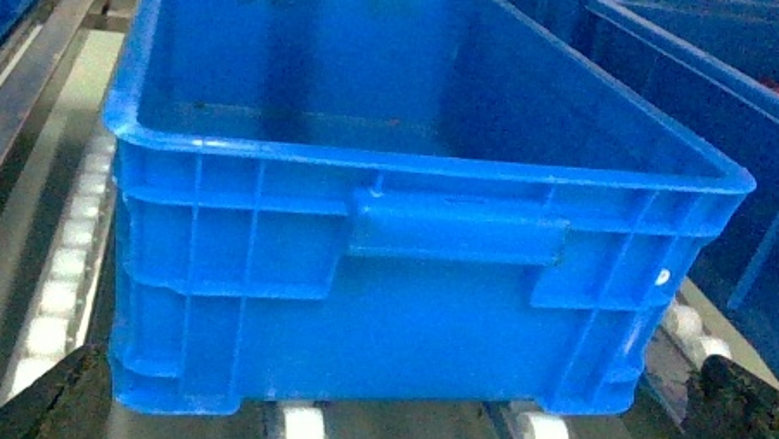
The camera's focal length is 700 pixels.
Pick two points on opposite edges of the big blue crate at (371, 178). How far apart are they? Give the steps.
Real span ≈ 32.2 cm
Opposite edges: (116, 178), (750, 178)
Span in pixels = 750 − 116 = 634 px
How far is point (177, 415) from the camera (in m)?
0.403
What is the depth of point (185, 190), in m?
0.309
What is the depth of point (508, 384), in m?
0.410
